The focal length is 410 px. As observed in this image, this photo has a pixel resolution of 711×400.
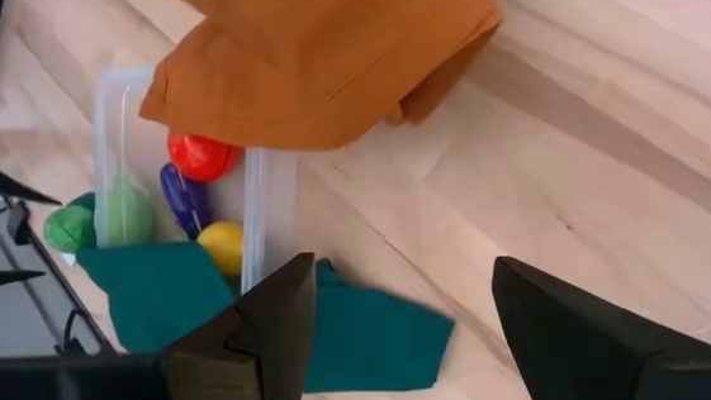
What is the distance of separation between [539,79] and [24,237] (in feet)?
2.147

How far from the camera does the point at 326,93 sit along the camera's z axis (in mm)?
109

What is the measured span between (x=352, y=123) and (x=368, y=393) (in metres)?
0.255

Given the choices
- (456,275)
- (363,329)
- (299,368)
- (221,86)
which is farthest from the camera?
(363,329)

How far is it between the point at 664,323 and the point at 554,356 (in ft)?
0.600

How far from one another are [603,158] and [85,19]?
0.512 metres

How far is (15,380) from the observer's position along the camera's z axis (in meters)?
0.035

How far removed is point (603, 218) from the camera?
0.720 ft

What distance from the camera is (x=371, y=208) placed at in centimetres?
29.1

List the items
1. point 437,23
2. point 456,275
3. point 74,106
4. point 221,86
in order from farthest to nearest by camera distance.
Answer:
point 74,106 → point 456,275 → point 221,86 → point 437,23

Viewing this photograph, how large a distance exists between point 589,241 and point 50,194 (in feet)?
1.947

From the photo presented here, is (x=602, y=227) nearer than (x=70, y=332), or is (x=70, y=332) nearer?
(x=602, y=227)

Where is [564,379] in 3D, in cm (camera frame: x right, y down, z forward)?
(4.0, 3.4, 7.6)

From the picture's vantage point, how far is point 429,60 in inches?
4.73

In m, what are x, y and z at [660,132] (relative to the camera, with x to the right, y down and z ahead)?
(0.156, -0.035, 0.204)

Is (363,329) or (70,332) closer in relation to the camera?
(363,329)

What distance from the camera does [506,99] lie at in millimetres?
240

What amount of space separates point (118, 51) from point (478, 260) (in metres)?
0.406

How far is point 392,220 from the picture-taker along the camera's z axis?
0.284 meters

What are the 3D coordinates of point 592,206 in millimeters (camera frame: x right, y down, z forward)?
(131, 4, 222)

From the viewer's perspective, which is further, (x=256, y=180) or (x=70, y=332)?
(x=70, y=332)

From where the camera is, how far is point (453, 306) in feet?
0.875

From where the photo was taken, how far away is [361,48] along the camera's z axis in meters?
0.112
